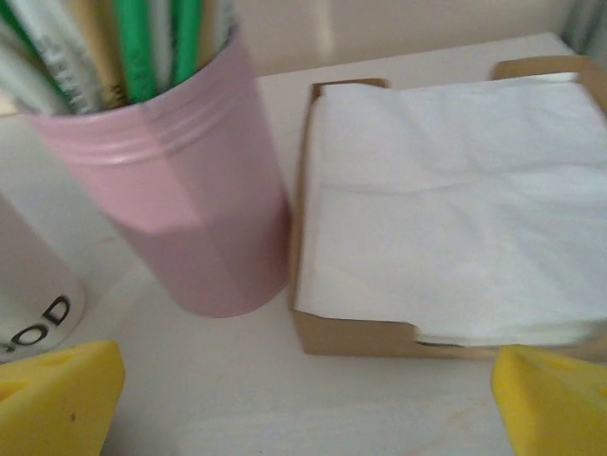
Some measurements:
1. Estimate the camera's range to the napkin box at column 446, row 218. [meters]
The depth is 0.216 m.
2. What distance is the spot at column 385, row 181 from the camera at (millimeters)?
Its depth is about 239 mm.
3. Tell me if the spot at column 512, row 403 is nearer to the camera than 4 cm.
nope
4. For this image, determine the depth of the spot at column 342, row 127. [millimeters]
276 mm from the camera.
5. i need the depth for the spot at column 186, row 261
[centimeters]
Close to 19.8 cm.
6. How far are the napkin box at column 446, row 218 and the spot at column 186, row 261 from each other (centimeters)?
Roughly 14.8 cm.
